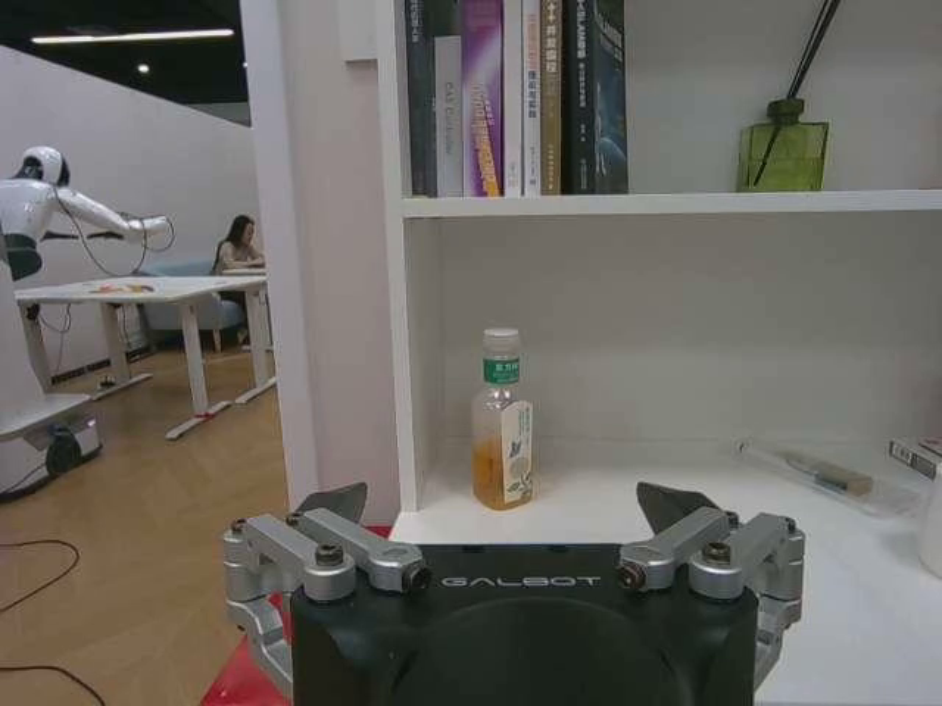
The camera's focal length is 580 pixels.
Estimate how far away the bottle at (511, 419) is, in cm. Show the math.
True size ≈ 6.6 cm
Opposite edges: (473, 419), (532, 419)
Size in pixels = 532 - 473 = 59 px
Distance = focal length * true size / size in pixels = 580 * 6.6 / 59 = 64.9 cm
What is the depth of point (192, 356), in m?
3.080
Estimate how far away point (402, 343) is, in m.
0.599
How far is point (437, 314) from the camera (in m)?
0.805
